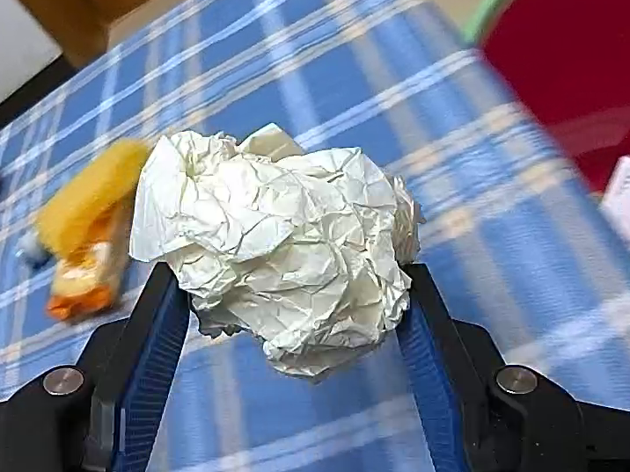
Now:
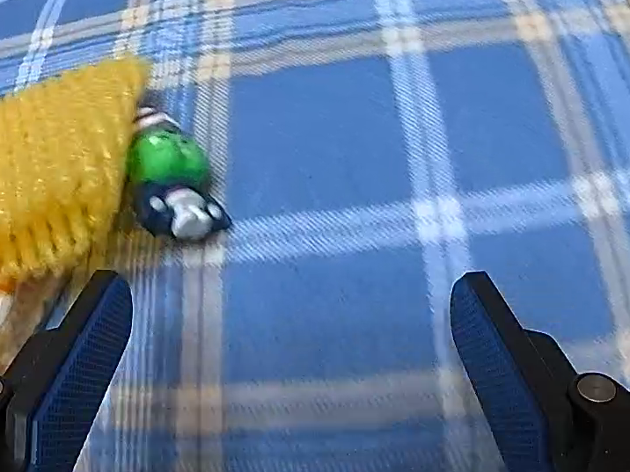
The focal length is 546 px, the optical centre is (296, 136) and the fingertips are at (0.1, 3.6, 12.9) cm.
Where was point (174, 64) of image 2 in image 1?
[175, 124]
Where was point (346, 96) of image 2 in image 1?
[259, 105]
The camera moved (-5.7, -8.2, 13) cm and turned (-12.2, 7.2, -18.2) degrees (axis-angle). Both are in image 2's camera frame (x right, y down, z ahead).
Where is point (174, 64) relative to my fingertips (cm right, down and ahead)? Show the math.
Same point in image 1: (175, 124)
Lens distortion: small
Corrected for the turn = (175, 124) rotated by (12.2, -7.2, 18.2) degrees = (126, -47)
Shift in y = -47 - 64 = -111 px
Pixels from centre = -47 - 136 = -183 px
Depth = (focal length * move down - pixels from centre * move ahead) / shift = (546 * (-8.2) - (-183) * 13) / (-111) = (-4477.2 - (-2379)) / (-111) = -2098.2 / (-111) = 18.9 cm
Right of the camera = (x - centre x) * depth / focal length = (174 - 296) * 18.9 / 546 = -4.2 cm
Down from the camera = (y - centre y) * depth / focal length = (64 - 136) * 18.9 / 546 = -2.5 cm
Offset = (right, down, depth) - fingertips = (-4.2, -2.5, 18.9) - (0.1, 3.6, 12.9) = (-4.3, -6.1, 6.0) cm
Between the fingers? no
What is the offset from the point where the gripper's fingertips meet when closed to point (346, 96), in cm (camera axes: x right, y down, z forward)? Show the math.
Same point in image 1: (259, 105)
Lens distortion: small
Corrected for the turn = (259, 105) rotated by (12.2, -7.2, 18.2) degrees = (219, -36)
Shift in y = -36 - 96 = -132 px
Pixels from centre = -36 - 136 = -172 px
Depth = (focal length * move down - pixels from centre * move ahead) / shift = (546 * (-8.2) - (-172) * 13) / (-132) = (-4477.2 - (-2236)) / (-132) = -2241.2 / (-132) = 17.0 cm
Right of the camera = (x - centre x) * depth / focal length = (346 - 296) * 17.0 / 546 = 1.6 cm
Down from the camera = (y - centre y) * depth / focal length = (96 - 136) * 17.0 / 546 = -1.2 cm
Offset = (right, down, depth) - fingertips = (1.6, -1.2, 17.0) - (0.1, 3.6, 12.9) = (1.5, -4.8, 4.1) cm
Between the fingers? no
